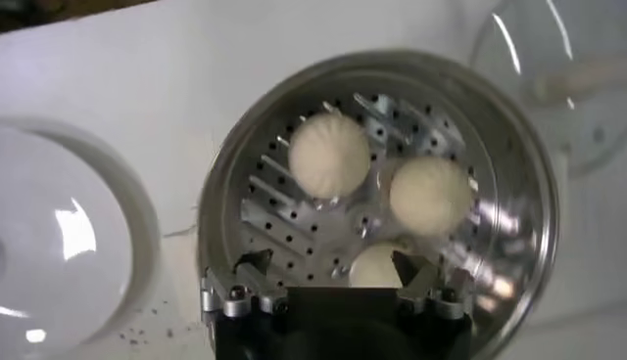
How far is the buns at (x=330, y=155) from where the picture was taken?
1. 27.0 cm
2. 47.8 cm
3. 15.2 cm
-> 1
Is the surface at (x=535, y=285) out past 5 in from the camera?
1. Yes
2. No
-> 1
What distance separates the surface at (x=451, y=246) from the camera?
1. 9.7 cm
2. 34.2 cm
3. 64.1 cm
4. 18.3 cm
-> 2
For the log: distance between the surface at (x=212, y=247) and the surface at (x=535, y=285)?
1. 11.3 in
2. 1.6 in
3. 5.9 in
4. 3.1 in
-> 1
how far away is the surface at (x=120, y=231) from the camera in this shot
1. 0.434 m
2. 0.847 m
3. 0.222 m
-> 1
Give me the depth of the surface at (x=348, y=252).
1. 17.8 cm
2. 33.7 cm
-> 2
